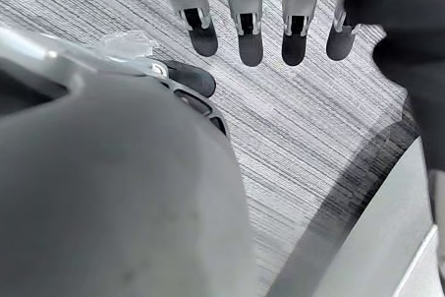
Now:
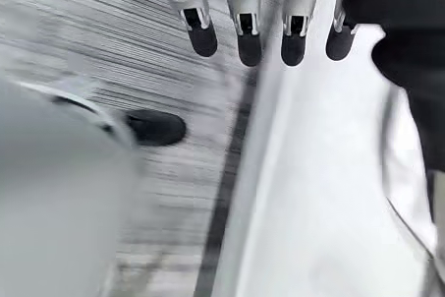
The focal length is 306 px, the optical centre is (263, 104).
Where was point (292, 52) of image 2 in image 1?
on the gripper
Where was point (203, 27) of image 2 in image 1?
on the gripper
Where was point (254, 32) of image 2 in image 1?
on the gripper
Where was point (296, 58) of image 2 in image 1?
on the gripper
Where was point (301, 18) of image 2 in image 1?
on the gripper
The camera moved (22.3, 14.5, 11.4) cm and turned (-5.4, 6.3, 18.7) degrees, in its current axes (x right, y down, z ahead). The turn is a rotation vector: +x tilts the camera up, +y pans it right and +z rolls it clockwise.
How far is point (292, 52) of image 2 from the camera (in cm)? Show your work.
In image 1: it moves with the camera, so can't triangulate
Estimated depth ≈ 18.7 cm
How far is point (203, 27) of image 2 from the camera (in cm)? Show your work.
In image 1: it moves with the camera, so can't triangulate
Estimated depth ≈ 15.1 cm
